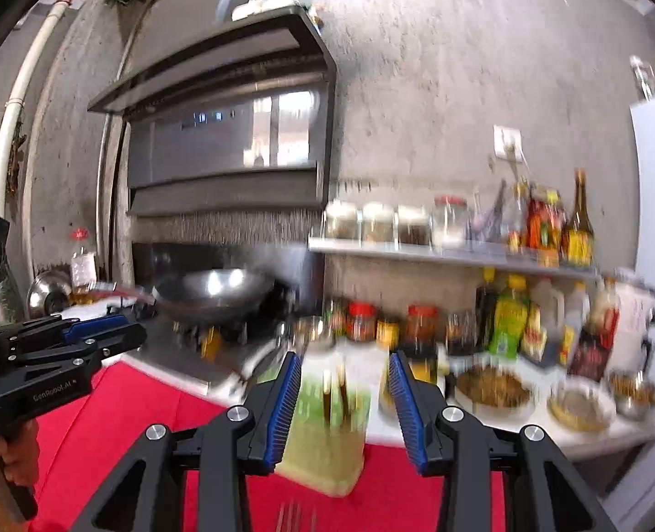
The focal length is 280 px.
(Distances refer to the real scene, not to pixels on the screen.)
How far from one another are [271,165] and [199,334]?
513 mm

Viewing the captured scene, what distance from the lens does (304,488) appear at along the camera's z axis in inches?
11.58

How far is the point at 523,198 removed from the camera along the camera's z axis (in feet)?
1.893

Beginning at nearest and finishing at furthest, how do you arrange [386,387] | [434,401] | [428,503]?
1. [434,401]
2. [428,503]
3. [386,387]

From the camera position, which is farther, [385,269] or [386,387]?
[385,269]

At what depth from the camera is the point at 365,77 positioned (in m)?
0.708

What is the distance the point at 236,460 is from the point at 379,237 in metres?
0.654

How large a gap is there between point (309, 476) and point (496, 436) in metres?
0.346

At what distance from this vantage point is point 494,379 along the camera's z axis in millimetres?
502

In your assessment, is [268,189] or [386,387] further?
[268,189]

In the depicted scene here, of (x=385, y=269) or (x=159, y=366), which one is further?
(x=385, y=269)

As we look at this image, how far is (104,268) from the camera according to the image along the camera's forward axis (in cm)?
108.5

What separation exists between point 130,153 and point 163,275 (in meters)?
0.565

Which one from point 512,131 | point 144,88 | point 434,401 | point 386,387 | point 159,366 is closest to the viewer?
point 434,401

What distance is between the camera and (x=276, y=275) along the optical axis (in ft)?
2.893

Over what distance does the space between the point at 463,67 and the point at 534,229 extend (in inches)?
20.54

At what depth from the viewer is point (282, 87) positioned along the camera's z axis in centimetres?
71.6

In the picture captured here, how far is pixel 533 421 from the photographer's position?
0.386 metres

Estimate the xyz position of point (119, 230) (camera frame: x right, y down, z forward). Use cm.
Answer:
(-101.8, -19.7, 109.8)

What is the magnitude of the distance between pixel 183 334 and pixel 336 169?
65.5 cm

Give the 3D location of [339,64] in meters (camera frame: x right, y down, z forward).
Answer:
(0.027, -0.636, 0.719)

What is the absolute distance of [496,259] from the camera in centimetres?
58.1

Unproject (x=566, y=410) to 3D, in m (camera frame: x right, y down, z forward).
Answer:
(0.468, 0.272, 0.345)
